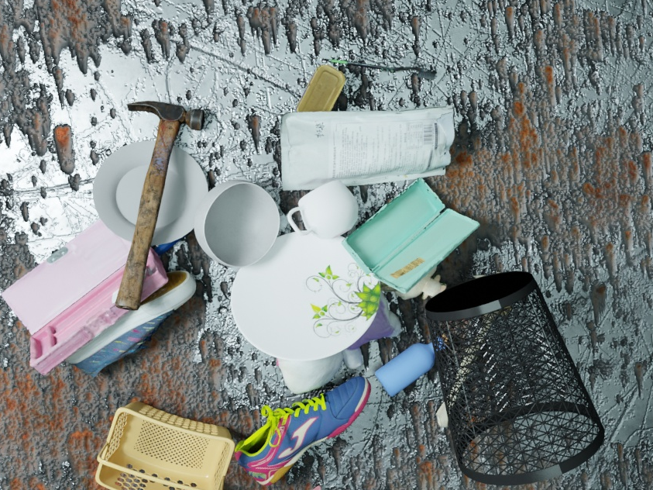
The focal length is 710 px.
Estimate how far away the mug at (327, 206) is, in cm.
110.2
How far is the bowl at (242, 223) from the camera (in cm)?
110.2
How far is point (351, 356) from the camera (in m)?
1.08
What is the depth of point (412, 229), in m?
1.07
